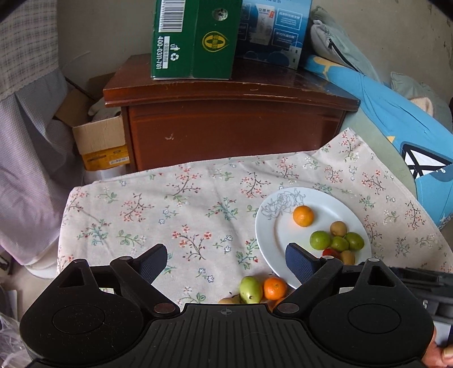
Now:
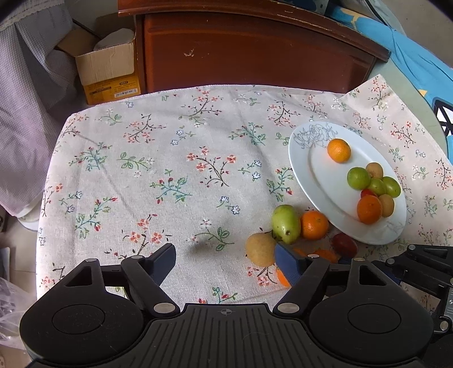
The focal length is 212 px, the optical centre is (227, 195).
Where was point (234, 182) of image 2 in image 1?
[209, 256]
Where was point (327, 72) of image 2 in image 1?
[297, 135]
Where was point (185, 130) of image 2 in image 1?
[170, 209]
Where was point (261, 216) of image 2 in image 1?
[231, 283]
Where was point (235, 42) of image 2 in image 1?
[209, 123]
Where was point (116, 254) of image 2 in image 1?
hidden
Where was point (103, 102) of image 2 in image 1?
[100, 168]
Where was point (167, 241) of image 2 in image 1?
hidden
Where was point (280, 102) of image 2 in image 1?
[252, 173]
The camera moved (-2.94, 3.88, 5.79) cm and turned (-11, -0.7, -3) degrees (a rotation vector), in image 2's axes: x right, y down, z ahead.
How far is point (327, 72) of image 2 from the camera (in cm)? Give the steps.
In image 1: (297, 135)
Lens distortion: too large to triangulate
Estimated depth ≈ 31.4 cm
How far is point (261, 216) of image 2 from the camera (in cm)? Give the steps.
In image 1: (231, 283)
Lens distortion: too large to triangulate
Estimated depth ≈ 20.1 cm
